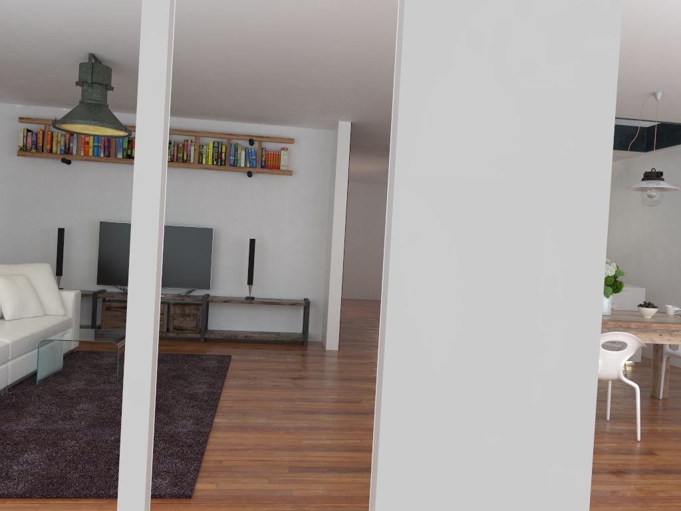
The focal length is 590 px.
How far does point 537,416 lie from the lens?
6.91 feet

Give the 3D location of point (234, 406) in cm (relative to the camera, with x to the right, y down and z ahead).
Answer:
(-74, 105, 412)

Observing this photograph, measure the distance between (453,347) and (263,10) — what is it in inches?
93.9

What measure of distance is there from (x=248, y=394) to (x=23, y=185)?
13.0 feet

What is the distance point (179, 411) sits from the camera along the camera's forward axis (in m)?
3.85

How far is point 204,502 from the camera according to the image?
2.61m

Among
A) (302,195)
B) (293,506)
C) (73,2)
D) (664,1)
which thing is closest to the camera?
(293,506)

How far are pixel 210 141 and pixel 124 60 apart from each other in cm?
207

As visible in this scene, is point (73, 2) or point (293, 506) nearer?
point (293, 506)

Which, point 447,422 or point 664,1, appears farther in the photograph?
point 664,1

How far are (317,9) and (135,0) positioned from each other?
106 cm

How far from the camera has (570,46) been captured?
2083 millimetres

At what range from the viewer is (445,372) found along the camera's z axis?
2.06 meters

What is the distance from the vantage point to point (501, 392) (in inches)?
82.1

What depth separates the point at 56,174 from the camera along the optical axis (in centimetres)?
659

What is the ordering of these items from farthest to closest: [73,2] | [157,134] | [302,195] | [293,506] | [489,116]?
[302,195], [73,2], [293,506], [489,116], [157,134]

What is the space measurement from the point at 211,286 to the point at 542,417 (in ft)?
17.2

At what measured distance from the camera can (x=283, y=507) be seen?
8.54ft

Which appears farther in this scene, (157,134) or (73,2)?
(73,2)

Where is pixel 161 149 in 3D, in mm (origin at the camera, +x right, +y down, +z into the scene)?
(-582, -344, 1915)

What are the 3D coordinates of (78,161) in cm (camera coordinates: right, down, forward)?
(-294, -106, 662)

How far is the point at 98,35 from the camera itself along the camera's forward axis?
4.05 meters

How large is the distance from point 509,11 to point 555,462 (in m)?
1.60
